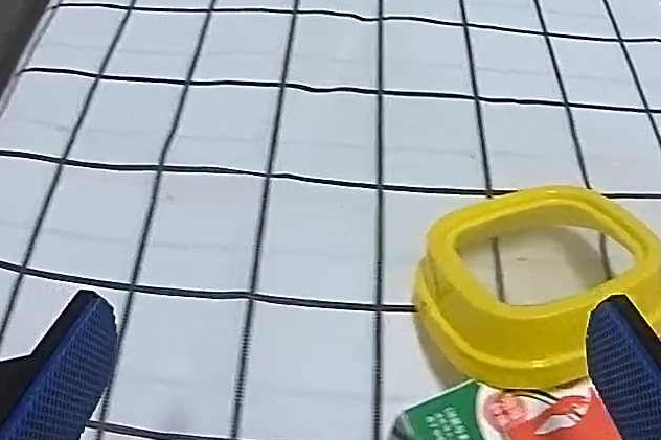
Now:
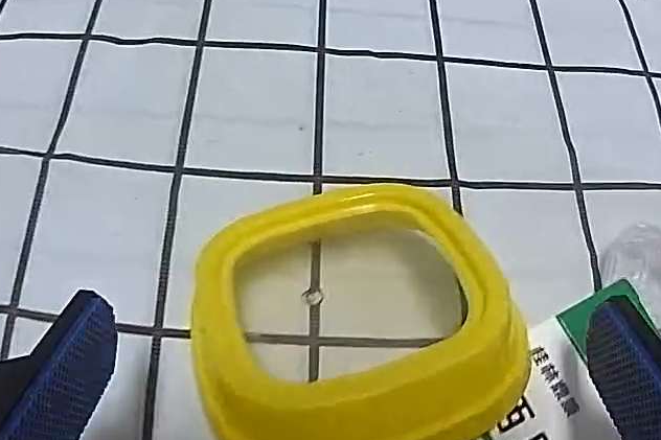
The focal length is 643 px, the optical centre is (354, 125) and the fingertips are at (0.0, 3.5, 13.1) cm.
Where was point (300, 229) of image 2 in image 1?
[499, 217]
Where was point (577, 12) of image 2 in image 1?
out of view
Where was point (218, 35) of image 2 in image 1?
[393, 86]
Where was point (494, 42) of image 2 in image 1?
[604, 92]
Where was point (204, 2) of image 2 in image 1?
[377, 61]
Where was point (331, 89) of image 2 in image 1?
[488, 127]
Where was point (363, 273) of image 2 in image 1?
[532, 258]
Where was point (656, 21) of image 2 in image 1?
out of view
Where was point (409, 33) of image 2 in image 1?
[540, 86]
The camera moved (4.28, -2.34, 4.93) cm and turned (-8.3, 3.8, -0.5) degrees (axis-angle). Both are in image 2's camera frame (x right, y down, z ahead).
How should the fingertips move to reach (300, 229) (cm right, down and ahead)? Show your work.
Match in image 1: (499, 217)
Lens distortion: small
Without the rotation = (499, 217) rotated by (8.3, -3.8, 0.5) degrees = (453, 124)
Disparity in x = 453 - 300 = 153 px
Pixels from centre = 453 - 354 = 99 px
Depth = (focal length * move right - pixels from centre * move ahead) / disparity = (643 * 4.28 - 99 * 4.93) / 153 = (2752.04 - 488.07) / 153 = 2263.97 / 153 = 14.8 cm
Right of the camera = (x - centre x) * depth / focal length = (300 - 354) * 14.8 / 643 = -1.2 cm
Down from the camera = (y - centre y) * depth / focal length = (229 - 125) * 14.8 / 643 = 2.4 cm
From the fingertips = (right, down, depth) - fingertips = (-1.2, 2.4, 14.8) - (0.0, 3.5, 13.1) = (-1.2, -1.1, 1.7) cm
Would the fingertips close on that exact spot? no
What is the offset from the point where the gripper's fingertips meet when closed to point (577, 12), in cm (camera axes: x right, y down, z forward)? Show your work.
Match in image 1: out of view, so can't triangulate
Estimated depth ~ 23.0 cm
Right of the camera ~ 8.5 cm
Down from the camera ~ -4.3 cm
From the fingertips = (right, down, depth) - fingertips = (8.5, -4.3, 23.0) - (0.0, 3.5, 13.1) = (8.5, -7.8, 9.9) cm
Would the fingertips close on that exact spot? no
